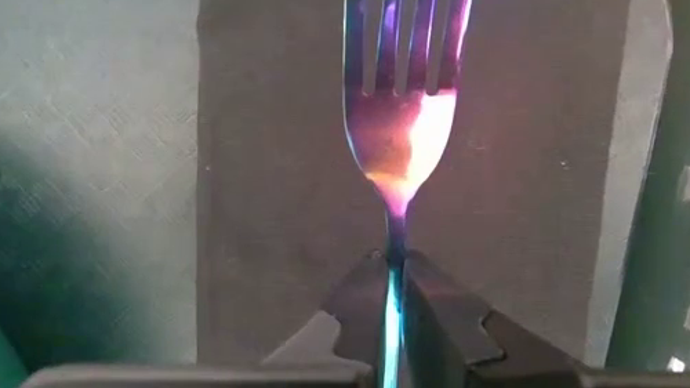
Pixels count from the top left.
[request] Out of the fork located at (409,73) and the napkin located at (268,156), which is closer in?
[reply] That would be the fork.
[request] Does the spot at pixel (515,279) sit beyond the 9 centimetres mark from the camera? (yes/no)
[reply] yes
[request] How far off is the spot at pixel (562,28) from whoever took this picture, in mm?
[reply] It's 113 millimetres away.
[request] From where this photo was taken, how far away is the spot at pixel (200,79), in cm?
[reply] 12.3 centimetres from the camera.
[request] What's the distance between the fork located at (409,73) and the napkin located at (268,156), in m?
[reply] 0.047 metres or so.
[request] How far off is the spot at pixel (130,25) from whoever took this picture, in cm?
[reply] I'd estimate 12.7 centimetres.
